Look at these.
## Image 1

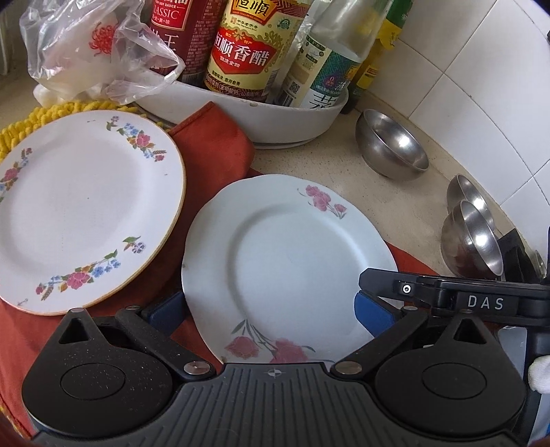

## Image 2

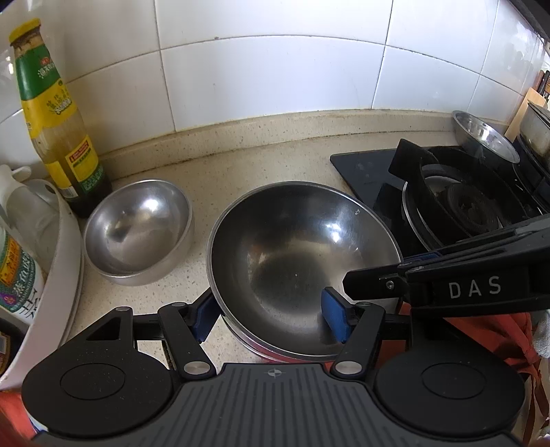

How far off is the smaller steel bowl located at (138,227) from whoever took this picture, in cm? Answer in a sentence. The smaller steel bowl located at (138,227) appears at a camera distance of 24 cm.
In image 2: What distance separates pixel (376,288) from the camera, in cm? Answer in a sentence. Seen from the camera, pixel (376,288) lies at a depth of 12 cm.
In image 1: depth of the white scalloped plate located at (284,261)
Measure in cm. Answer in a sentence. The white scalloped plate located at (284,261) appears at a camera distance of 19 cm.
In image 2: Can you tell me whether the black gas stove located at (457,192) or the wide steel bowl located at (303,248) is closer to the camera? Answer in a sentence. In the comparison between the black gas stove located at (457,192) and the wide steel bowl located at (303,248), the closer to the camera is the wide steel bowl.
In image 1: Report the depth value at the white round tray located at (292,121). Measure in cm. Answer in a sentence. The estimated depth of the white round tray located at (292,121) from the camera is 23 cm.
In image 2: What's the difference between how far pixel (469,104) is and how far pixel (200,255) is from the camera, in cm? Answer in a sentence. Measured from the camera, pixel (469,104) sits behind pixel (200,255) by 19 cm.
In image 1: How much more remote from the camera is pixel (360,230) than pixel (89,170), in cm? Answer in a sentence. Seen from the camera, pixel (360,230) lies further off than pixel (89,170) by about 7 cm.
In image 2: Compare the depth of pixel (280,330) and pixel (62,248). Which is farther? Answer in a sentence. Comparing pixel (62,248) and pixel (280,330), the more distant object is pixel (62,248).
